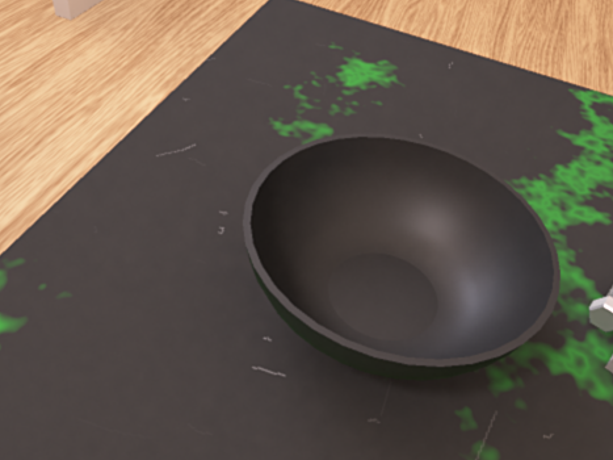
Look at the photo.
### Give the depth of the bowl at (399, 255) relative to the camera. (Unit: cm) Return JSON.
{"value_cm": 30.2}

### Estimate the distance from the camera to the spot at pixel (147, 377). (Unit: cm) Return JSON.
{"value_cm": 24.1}

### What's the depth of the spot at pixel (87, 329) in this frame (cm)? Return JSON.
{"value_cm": 25.5}

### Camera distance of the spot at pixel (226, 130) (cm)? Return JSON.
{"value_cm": 36.7}

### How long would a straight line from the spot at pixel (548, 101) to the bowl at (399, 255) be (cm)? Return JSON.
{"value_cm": 22.9}

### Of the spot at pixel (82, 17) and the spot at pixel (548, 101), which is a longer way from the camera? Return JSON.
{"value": "spot at pixel (82, 17)"}

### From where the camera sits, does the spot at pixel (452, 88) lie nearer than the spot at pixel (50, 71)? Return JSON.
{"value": true}

